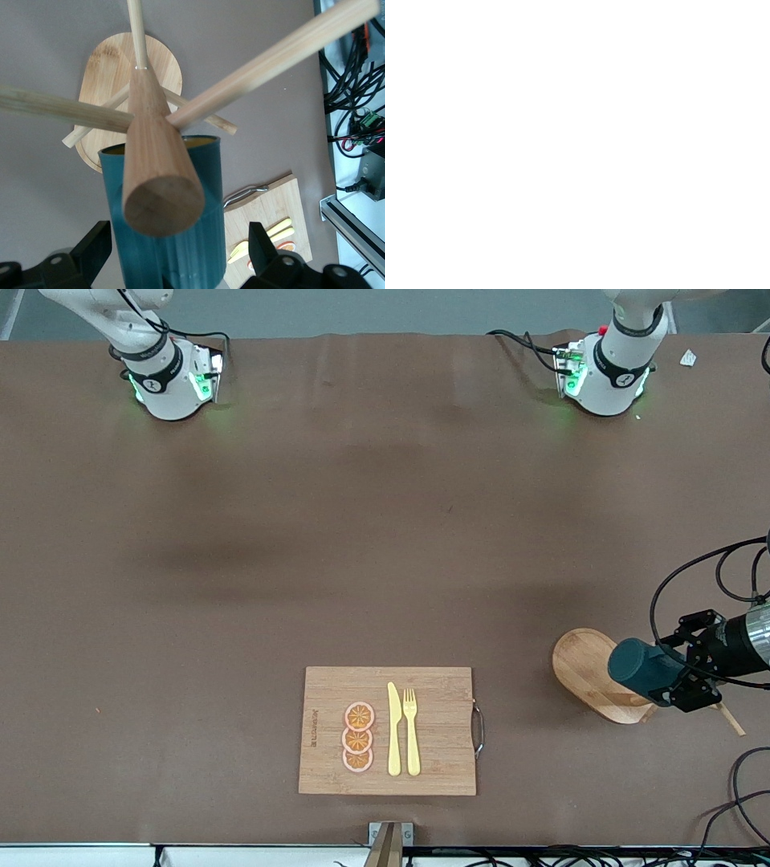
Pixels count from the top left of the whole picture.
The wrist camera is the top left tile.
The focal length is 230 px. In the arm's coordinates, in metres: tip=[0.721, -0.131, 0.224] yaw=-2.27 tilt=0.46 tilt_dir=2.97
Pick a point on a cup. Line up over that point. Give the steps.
Cup: at (180, 241)
Going straight down, the gripper lands at: (151, 122)
Error right in the picture ≈ -0.006 m (measured parallel to the ground, though from here the point appears right of the landing spot)
Error up in the picture ≈ 0.040 m (measured parallel to the ground, though from here the point appears below the landing spot)
Picture right, in the arm's axes = (cos(yaw), sin(yaw)) = (cos(-2.27), sin(-2.27)) = (-0.644, -0.765)
Picture up, in the arm's axes = (-sin(yaw), cos(yaw)) = (0.765, -0.644)
Move = error right × picture right + error up × picture up = -0.006 × (-0.644, -0.765) + 0.040 × (0.765, -0.644) = (0.034, -0.021) m
Target = tip + move = (0.721, -0.131) + (0.034, -0.021) = (0.755, -0.152) m
Distance to move = √(0.034² + (-0.021)²) = 0.040 m
Lined up before moving (within 0.02 m)? 0.040 ≥ 0.02, so no
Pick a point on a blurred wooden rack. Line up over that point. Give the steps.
Blurred wooden rack: at (158, 180)
Going straight down, the gripper lands at: (151, 122)
Error right in the picture ≈ -0.015 m (measured parallel to the ground, though from here the point appears right of the landing spot)
Error up in the picture ≈ 0.094 m (measured parallel to the ground, though from here the point appears below the landing spot)
Picture right, in the arm's axes = (cos(yaw), sin(yaw)) = (cos(-2.27), sin(-2.27)) = (-0.644, -0.765)
Picture up, in the arm's axes = (-sin(yaw), cos(yaw)) = (0.765, -0.644)
Move = error right × picture right + error up × picture up = -0.015 × (-0.644, -0.765) + 0.094 × (0.765, -0.644) = (0.082, -0.049) m
Target = tip + move = (0.721, -0.131) + (0.082, -0.049) = (0.803, -0.180) m
Distance to move = √(0.082² + (-0.049)²) = 0.096 m
Lined up before moving (within 0.02 m)? 0.096 ≥ 0.02, so no
